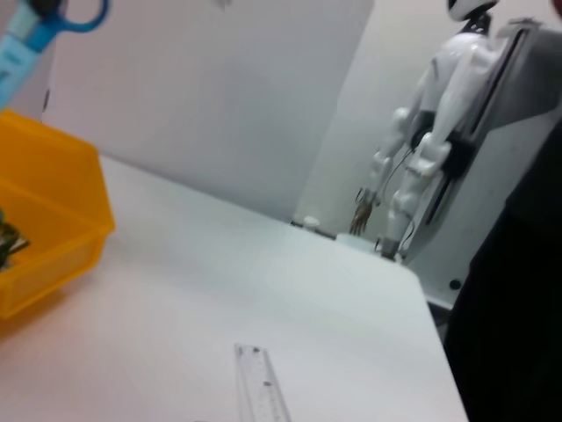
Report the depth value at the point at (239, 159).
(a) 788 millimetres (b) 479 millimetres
(a) 788 millimetres

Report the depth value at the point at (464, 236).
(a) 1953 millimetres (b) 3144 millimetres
(a) 1953 millimetres

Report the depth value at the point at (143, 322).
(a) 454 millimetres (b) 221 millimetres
(a) 454 millimetres

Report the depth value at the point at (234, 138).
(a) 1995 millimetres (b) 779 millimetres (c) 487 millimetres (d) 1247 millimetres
(b) 779 millimetres

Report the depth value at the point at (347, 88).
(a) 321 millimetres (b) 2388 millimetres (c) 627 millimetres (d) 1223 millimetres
(b) 2388 millimetres

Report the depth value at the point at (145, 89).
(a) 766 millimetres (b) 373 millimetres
(a) 766 millimetres

